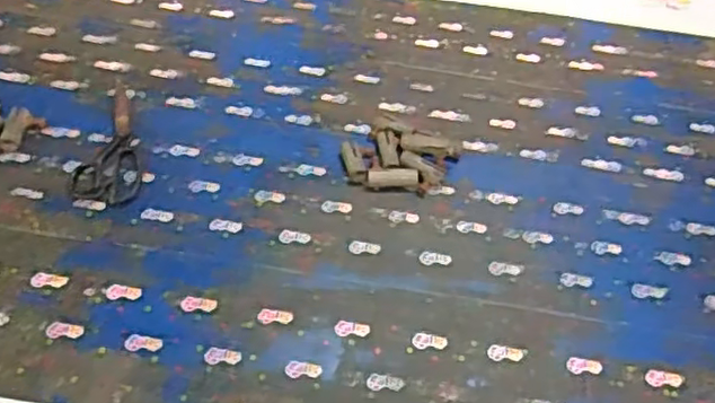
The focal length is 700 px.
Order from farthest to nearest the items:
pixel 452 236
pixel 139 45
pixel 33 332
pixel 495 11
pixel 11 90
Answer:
1. pixel 495 11
2. pixel 139 45
3. pixel 11 90
4. pixel 452 236
5. pixel 33 332

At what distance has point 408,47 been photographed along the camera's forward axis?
101.2cm

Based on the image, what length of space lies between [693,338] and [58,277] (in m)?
0.64

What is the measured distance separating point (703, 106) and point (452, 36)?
365mm

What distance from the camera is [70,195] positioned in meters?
0.78

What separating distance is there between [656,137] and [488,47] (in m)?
0.27

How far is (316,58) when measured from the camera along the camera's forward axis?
980mm

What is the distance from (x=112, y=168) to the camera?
2.639 ft

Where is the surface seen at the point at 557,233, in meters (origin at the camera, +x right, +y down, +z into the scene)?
(0.227, 0.035, 0.799)

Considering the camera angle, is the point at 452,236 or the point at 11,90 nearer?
the point at 452,236

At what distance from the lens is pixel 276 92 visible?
93.0cm

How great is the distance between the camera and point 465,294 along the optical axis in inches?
29.04

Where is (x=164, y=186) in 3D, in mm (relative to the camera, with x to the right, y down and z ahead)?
(-219, -17, 796)

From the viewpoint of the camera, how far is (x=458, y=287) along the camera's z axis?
0.74 meters

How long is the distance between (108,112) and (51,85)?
9.5 centimetres

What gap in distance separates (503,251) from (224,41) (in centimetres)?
50.0

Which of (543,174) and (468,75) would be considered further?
(468,75)

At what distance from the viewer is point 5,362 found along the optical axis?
25.32 inches

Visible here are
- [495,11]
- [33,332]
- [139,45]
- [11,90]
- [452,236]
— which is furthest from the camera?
[495,11]

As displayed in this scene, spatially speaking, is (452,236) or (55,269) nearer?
(55,269)

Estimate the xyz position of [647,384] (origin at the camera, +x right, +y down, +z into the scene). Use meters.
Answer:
(0.277, 0.173, 0.681)

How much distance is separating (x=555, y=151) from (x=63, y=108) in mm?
619

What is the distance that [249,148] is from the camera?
857 millimetres
